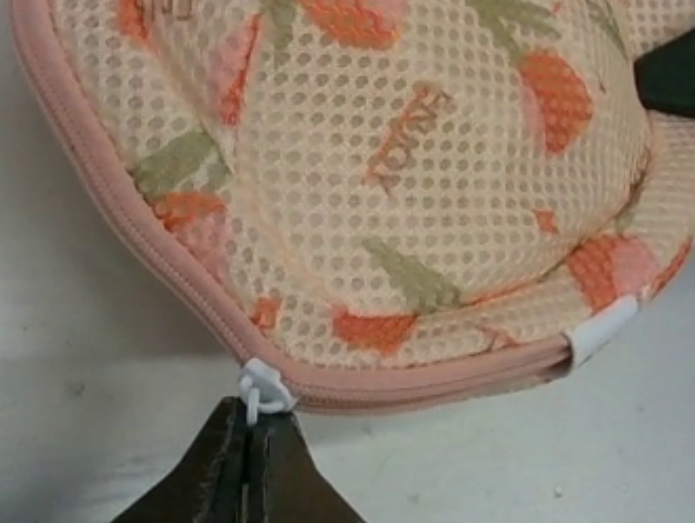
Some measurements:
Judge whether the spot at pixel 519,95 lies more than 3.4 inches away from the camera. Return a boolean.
True
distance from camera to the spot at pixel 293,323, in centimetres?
Approximately 14 centimetres.
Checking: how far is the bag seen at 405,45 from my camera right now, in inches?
Approximately 6 inches.
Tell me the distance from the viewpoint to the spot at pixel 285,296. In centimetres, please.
Approximately 14 centimetres.
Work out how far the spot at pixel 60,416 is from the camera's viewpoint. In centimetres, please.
Approximately 16 centimetres.
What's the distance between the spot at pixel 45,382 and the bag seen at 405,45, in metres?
Approximately 0.10 metres.
